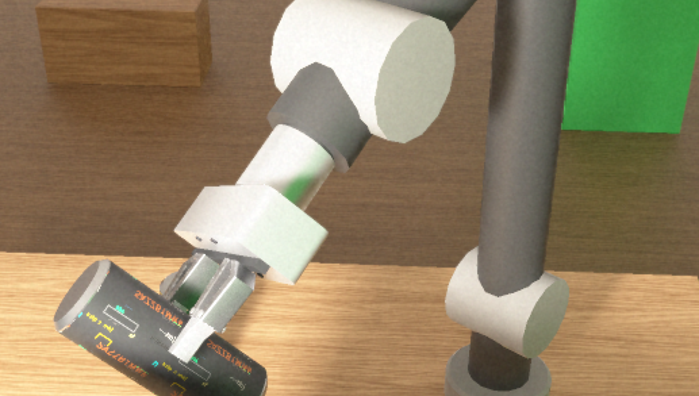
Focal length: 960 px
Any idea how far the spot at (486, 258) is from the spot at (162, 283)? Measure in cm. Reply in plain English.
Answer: It's about 33.2 centimetres.
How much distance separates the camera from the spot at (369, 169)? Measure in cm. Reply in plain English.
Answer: Its depth is about 288.4 centimetres.
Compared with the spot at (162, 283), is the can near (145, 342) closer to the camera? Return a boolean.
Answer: true
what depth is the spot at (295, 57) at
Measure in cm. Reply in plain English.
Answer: 64.9 centimetres or so.
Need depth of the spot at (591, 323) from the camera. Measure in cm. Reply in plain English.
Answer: About 115.3 centimetres from the camera.
